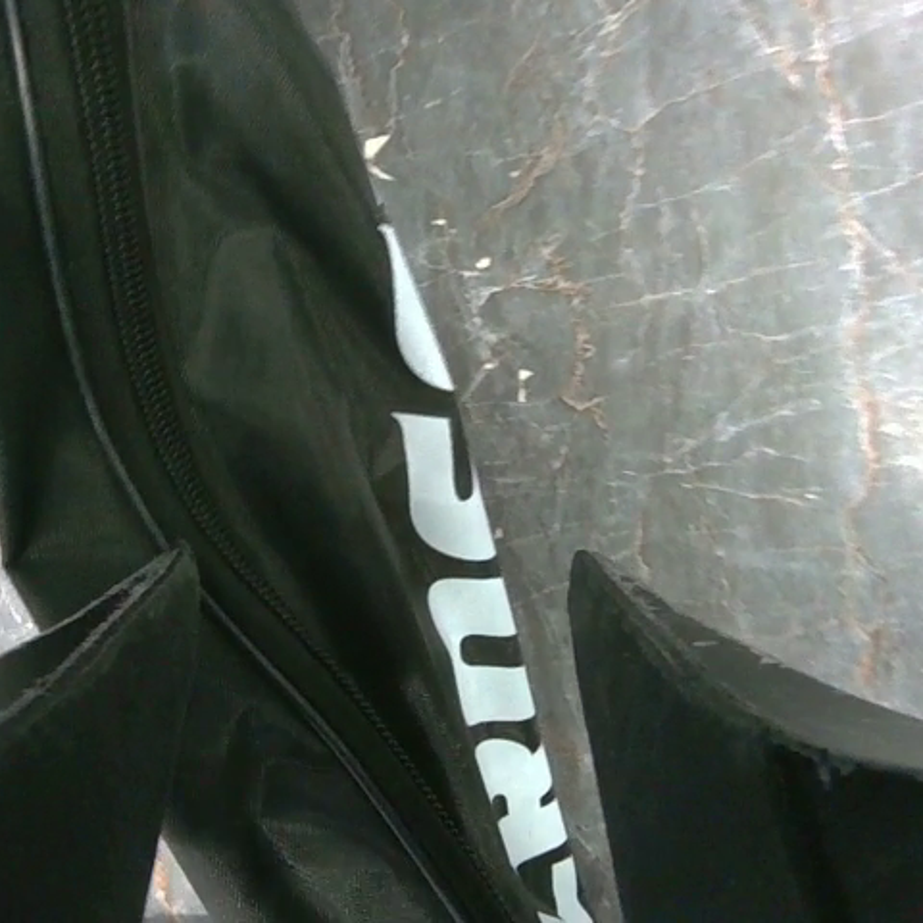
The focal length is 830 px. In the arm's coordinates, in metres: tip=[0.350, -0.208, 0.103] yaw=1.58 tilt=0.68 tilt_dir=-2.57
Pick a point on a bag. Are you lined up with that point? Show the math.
Bag: at (104, 154)
Where the gripper would land if lowered straight down: (520, 434)
Offset right in the picture ≈ -0.039 m
Offset up in the picture ≈ 0.070 m
Picture right, in the arm's axes = (cos(yaw), sin(yaw)) = (cos(1.58), sin(1.58)) = (-0.009, 1.000)
Picture up, in the arm's axes = (-sin(yaw), cos(yaw)) = (-1.000, -0.009)
Move = offset right × picture right + offset up × picture up = -0.039 × (-0.009, 1.000) + 0.070 × (-1.000, -0.009) = (-0.070, -0.040) m
Target = tip + move = (0.350, -0.208) + (-0.070, -0.040) = (0.280, -0.248) m
Distance to move = √((-0.070)² + (-0.040)²) = 0.081 m
Lined up (within 0.02 m)? 0.081 ≥ 0.02, so no
